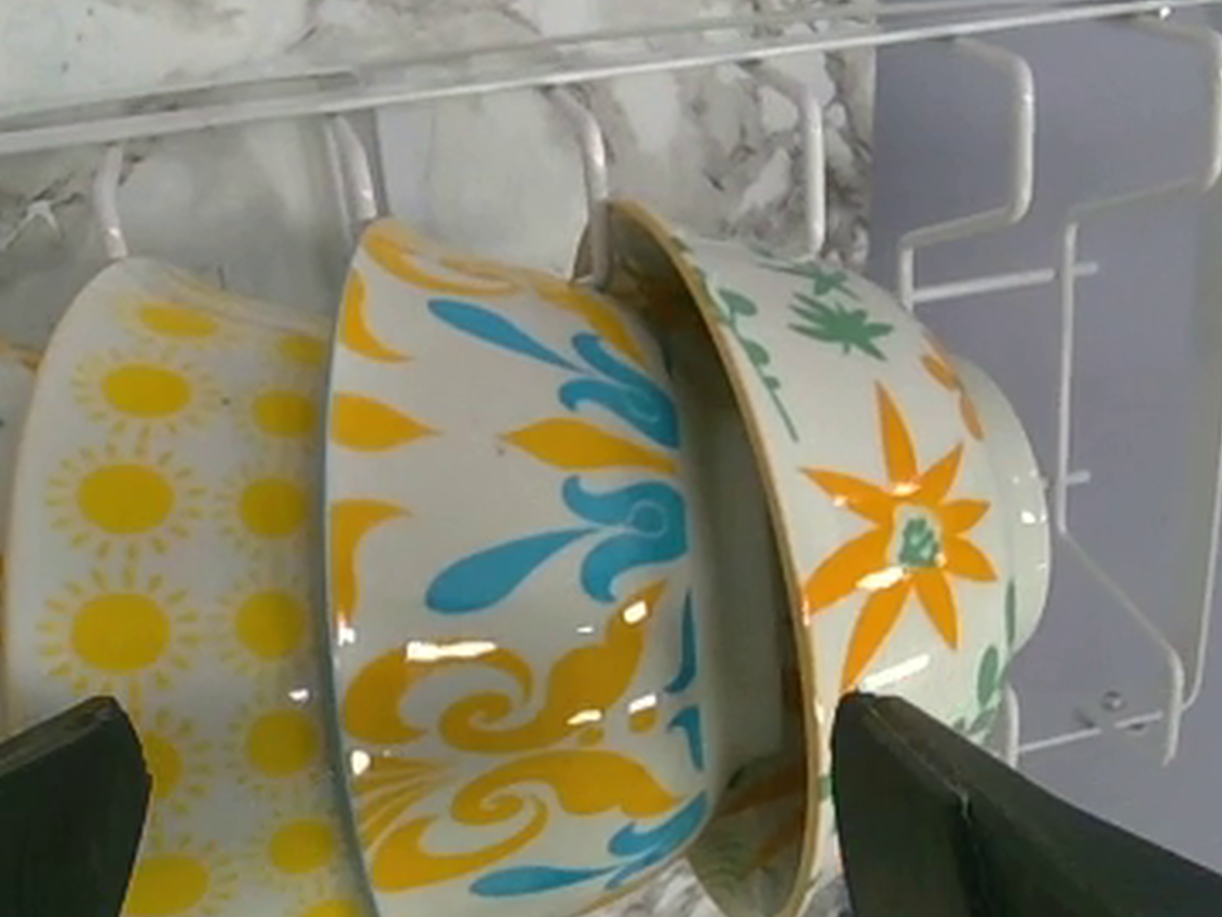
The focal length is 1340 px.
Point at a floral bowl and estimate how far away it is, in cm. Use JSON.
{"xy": [164, 524], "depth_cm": 15.7}
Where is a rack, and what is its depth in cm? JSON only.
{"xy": [1182, 15], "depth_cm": 24.3}
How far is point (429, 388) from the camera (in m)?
0.166
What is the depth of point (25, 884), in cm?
11.5
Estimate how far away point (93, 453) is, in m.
0.158
